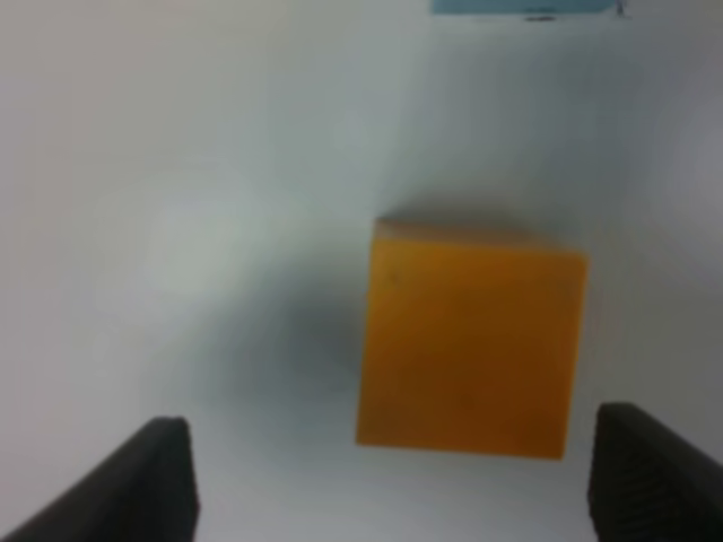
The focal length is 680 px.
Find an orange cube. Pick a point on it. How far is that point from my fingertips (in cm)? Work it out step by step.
Where the fingertips would meet: at (385, 449), depth ≈ 12.0 cm
Orange cube: at (469, 344), depth ≈ 12.8 cm
Ahead = object depth - fingertip depth = 12.8 - 12.0 = 0.8 cm
Right of the fingertips ≈ 1.6 cm
Down from the fingertips ≈ -1.8 cm
Total distance = sqrt(ahead^2 + right^2 + down^2) = sqrt(0.8^2 + 1.6^2 + (-1.8)^2) = 2.5 cm
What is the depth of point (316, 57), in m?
0.160
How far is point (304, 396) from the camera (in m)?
0.170
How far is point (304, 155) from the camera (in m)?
0.163
